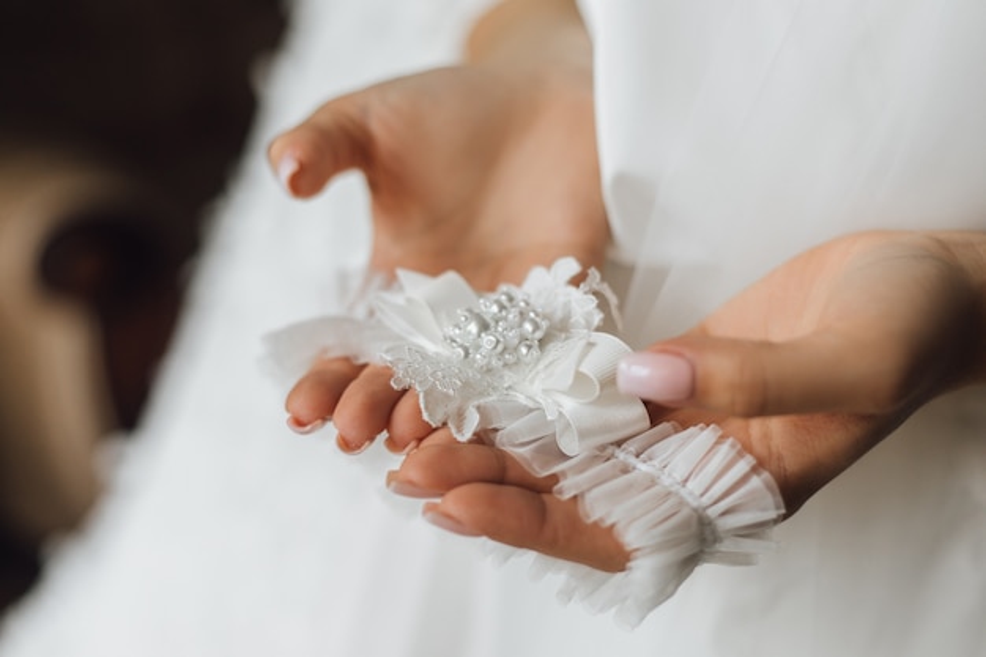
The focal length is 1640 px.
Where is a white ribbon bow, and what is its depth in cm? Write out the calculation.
Pixel: (528, 385)
Edges: (377, 315), (641, 404)
Apparent span = √((641 - 377)² + (404 - 315)²) = 279 px
Real span ≈ 7.3 cm
Distance = focal length × real span / apparent span = 1640 × 7.3 / 279 = 42.9 cm
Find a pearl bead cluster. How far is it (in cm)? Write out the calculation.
Pixel: (498, 330)
Edges: (449, 344), (544, 319)
Apparent span = √((544 - 449)² + (344 - 319)²) = 98 px
Real span ≈ 2.7 cm
Distance = focal length × real span / apparent span = 1640 × 2.7 / 98 = 45.2 cm
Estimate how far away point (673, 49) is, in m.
0.48
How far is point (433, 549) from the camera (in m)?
0.50
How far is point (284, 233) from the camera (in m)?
0.66
